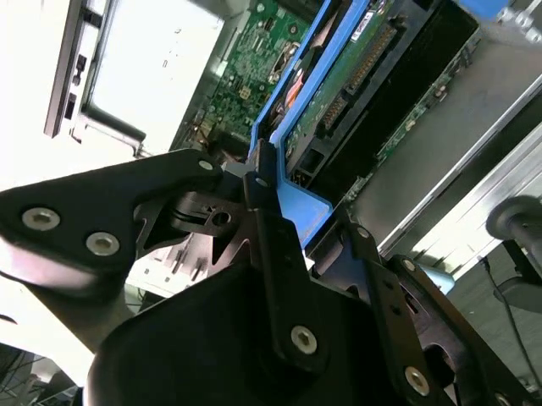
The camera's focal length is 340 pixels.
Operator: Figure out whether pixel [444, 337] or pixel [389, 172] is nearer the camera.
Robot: pixel [444, 337]
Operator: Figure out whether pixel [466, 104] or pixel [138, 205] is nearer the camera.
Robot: pixel [138, 205]
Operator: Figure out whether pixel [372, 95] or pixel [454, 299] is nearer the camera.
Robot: pixel [372, 95]
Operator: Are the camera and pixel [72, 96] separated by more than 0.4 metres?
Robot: no
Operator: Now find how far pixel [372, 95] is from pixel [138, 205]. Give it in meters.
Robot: 0.086
